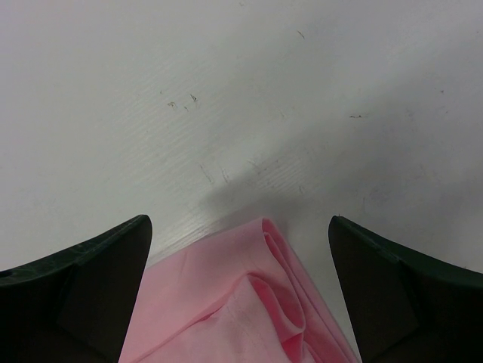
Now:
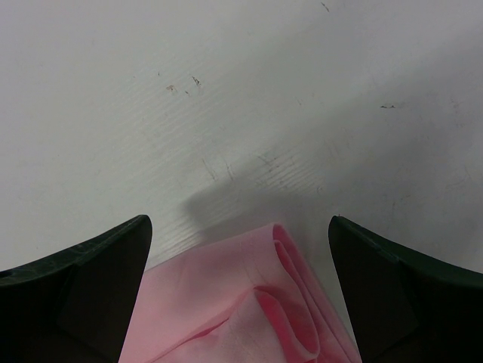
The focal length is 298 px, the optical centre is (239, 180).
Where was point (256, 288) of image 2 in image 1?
[249, 274]
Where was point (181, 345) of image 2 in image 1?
[184, 331]
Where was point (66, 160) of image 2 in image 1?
[78, 169]
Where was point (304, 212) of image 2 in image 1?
[289, 207]
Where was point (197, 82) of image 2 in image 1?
[194, 98]
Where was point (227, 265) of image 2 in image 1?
[224, 257]
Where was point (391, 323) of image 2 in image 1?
on the gripper
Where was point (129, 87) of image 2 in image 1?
[134, 104]
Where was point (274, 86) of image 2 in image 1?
[260, 101]
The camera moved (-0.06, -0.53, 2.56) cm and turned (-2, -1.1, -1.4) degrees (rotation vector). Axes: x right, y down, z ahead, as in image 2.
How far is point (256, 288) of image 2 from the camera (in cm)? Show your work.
Same point in image 1: (249, 274)
Lens distortion: small
With the camera's turn undone = (249, 274) rotated by (2, 1.1, 1.4) degrees = (252, 263)
Shift in y = 263 - 288 = -25 px
Pixels from centre = 263 - 180 = 83 px
Depth = (focal length · move down - pixels from centre · move ahead) / shift = (298 · (-0.53) - 83 · 2.56) / (-25) = (-157.94 - 212.48) / (-25) = -370.42 / (-25) = 14.8 cm
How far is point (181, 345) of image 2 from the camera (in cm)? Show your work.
Same point in image 1: (184, 331)
Lens distortion: small
With the camera's turn undone = (184, 331) rotated by (2, 1.1, 1.4) degrees = (187, 316)
Shift in y = 316 - 345 = -29 px
Pixels from centre = 316 - 180 = 136 px
Depth = (focal length · move down - pixels from centre · move ahead) / shift = (298 · (-0.53) - 136 · 2.56) / (-29) = (-157.94 - 348.16) / (-29) = -506.1 / (-29) = 17.5 cm
